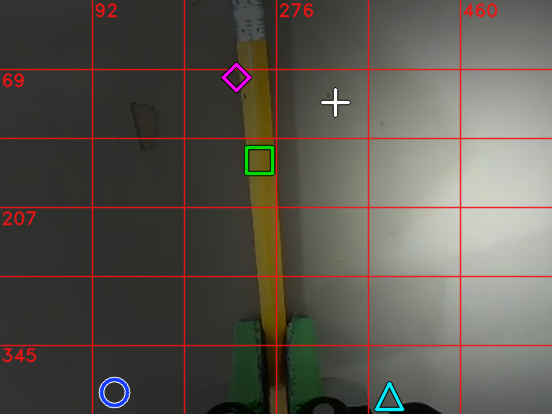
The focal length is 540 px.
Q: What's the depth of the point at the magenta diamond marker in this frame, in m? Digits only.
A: 0.129
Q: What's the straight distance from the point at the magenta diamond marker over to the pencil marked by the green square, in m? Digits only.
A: 0.021
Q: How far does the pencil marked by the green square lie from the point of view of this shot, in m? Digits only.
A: 0.131
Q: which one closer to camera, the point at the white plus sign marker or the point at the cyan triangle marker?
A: point at the white plus sign marker
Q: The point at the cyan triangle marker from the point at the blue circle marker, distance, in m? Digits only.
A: 0.092
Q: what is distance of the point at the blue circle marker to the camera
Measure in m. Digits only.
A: 0.166
